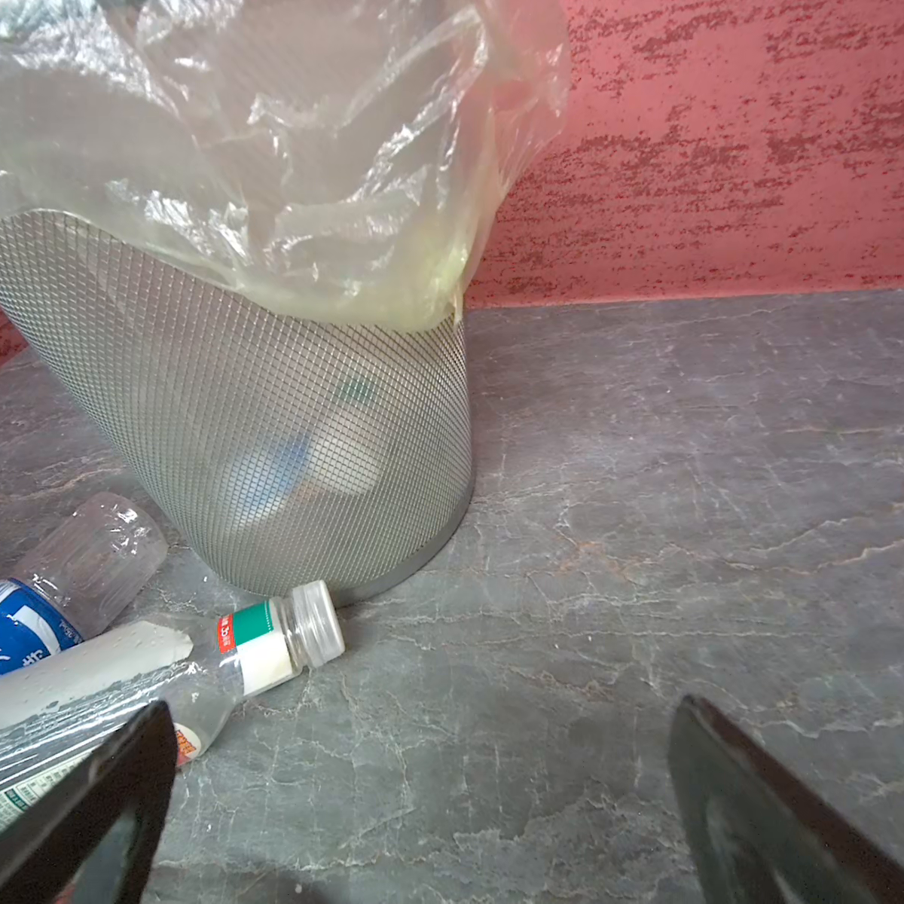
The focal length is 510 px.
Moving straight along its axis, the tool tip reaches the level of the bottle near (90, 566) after 19.8 centimeters.
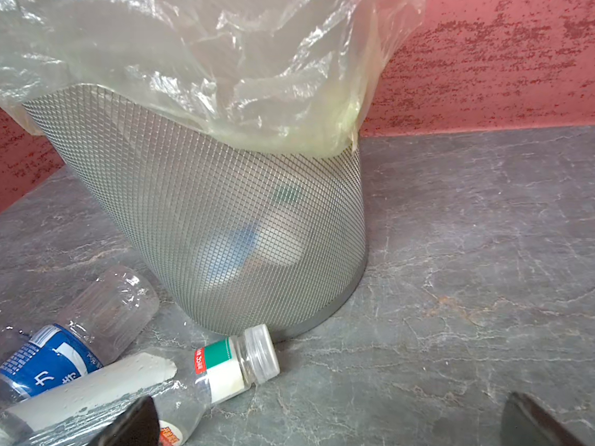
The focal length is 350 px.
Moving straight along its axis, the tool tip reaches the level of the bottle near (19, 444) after 9.0 centimeters.
